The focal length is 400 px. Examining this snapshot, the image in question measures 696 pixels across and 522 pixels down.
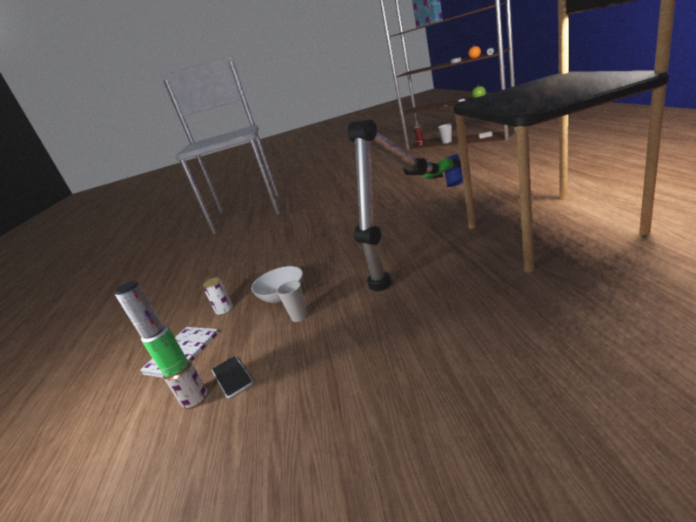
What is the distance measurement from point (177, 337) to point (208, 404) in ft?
1.282

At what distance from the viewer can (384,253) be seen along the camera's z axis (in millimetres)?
1532

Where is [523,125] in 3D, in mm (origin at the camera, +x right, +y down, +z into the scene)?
(439, -338, 995)

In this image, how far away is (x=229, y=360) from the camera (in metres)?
1.165

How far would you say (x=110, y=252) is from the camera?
2.454m

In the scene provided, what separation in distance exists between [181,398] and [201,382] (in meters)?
0.060

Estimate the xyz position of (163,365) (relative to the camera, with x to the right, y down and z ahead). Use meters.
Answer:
(-0.452, 0.256, 0.972)

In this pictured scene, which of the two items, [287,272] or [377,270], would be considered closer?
[377,270]

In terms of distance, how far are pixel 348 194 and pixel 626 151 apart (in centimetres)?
135.9

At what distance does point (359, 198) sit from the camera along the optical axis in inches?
47.49

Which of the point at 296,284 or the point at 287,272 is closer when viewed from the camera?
the point at 296,284

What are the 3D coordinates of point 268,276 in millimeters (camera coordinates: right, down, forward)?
(-297, 57, 1482)

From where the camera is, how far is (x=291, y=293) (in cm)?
120.9

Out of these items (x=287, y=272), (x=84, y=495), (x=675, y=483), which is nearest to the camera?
(x=675, y=483)

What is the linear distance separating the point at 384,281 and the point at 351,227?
1.985 ft

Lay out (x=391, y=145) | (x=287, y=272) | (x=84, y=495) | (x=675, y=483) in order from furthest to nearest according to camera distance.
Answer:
(x=287, y=272), (x=391, y=145), (x=84, y=495), (x=675, y=483)

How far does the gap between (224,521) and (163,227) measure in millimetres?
2276

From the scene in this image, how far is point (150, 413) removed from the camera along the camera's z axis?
106.0cm

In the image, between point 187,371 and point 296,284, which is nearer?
point 187,371

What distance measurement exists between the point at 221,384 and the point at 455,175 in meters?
1.104

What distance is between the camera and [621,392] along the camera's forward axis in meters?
0.772

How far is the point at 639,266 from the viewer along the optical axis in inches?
42.81

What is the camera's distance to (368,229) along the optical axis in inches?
47.93
